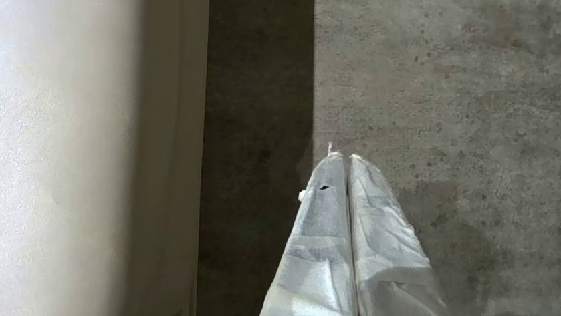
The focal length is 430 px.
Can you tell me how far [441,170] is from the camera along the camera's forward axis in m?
0.619

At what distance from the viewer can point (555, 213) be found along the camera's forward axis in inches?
23.79

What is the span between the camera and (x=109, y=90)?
20.7cm

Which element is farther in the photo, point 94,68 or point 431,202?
point 431,202

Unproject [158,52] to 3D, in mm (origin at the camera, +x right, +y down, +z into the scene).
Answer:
(-65, -55, 240)

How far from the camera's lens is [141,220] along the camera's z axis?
8.61 inches

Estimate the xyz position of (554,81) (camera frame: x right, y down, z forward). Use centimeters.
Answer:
(41.6, -11.6, 63.9)

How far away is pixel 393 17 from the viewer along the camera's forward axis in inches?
26.09

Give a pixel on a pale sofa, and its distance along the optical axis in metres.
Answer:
[12,146], 0.193 metres

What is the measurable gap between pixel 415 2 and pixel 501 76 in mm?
172

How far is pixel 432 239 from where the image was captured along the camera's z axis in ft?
1.971

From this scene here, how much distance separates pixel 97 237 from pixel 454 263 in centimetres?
53.3

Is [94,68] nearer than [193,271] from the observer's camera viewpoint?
Yes

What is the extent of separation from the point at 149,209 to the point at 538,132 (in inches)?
23.93

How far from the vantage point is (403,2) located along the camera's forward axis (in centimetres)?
66.7

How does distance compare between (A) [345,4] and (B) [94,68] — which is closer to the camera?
(B) [94,68]

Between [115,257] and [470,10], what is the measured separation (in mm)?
651

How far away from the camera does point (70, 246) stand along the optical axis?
19.0 cm
